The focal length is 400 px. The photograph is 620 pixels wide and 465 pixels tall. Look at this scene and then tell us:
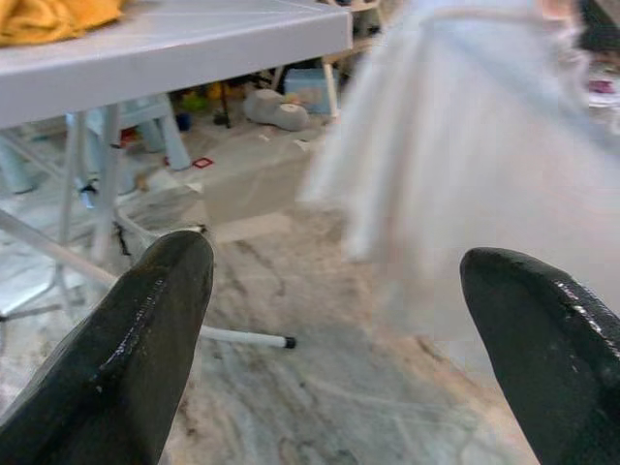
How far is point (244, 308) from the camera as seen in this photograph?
3.625 feet

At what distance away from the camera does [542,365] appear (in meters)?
0.072

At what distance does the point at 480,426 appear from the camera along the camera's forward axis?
846mm

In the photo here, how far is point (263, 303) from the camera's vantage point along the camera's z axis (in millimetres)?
1116

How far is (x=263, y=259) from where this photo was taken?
1264 millimetres

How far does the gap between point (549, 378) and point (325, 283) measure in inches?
43.73

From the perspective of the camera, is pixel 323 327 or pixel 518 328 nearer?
pixel 518 328

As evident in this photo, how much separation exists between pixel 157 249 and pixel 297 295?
3.506 ft

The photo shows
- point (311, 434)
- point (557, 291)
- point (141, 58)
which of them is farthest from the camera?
point (311, 434)

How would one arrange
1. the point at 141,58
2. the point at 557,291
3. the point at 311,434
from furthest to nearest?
1. the point at 311,434
2. the point at 141,58
3. the point at 557,291

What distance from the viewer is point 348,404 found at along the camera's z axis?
0.882 m

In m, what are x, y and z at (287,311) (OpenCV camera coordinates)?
(-0.076, 0.224, 1.091)

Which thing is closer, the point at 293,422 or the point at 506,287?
the point at 506,287

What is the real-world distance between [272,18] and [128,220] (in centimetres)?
84.1

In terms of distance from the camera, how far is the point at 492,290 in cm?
8.9

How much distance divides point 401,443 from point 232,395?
1.279 ft

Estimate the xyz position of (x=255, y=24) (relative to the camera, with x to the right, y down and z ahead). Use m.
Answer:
(-0.068, -0.236, 0.444)

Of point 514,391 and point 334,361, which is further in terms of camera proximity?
point 334,361

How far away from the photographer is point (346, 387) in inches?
35.87

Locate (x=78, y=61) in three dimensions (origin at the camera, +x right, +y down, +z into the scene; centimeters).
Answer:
(-20.8, -15.0, 34.3)

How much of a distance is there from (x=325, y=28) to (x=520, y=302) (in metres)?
0.495

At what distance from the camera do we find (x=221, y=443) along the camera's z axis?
82.8 centimetres

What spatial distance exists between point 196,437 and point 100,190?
55.3 centimetres
